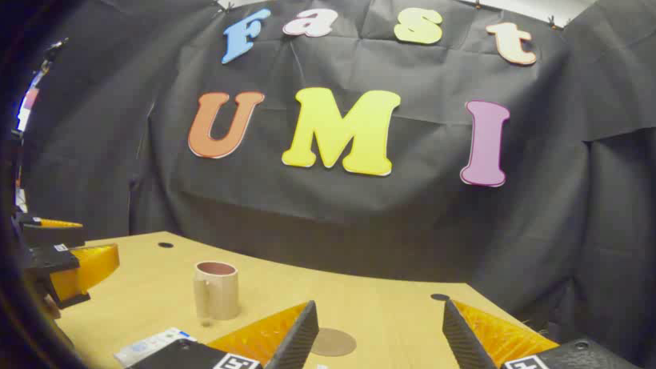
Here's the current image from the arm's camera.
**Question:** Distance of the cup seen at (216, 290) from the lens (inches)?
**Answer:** Around 14.5 inches.

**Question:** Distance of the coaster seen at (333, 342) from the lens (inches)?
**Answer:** Around 14.1 inches.

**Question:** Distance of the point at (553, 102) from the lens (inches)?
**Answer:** Around 22.6 inches.

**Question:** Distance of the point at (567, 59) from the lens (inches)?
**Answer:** Around 21.3 inches.

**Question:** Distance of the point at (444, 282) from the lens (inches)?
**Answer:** Around 27.3 inches.

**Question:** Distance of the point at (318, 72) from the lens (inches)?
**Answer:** Around 34.2 inches.

